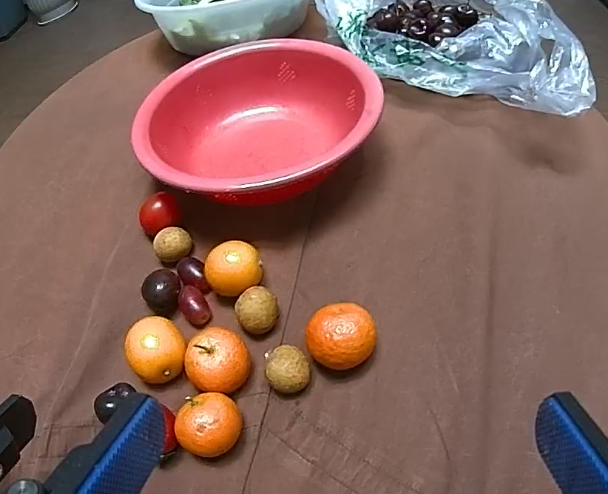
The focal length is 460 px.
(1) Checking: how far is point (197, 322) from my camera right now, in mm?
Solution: 279 millimetres
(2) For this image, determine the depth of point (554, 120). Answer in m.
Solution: 0.379 metres
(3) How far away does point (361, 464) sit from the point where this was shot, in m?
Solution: 0.223 metres
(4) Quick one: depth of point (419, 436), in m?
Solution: 0.228 metres
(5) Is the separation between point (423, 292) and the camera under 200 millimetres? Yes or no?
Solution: no
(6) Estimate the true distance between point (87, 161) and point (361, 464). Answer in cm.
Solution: 35.9 centimetres
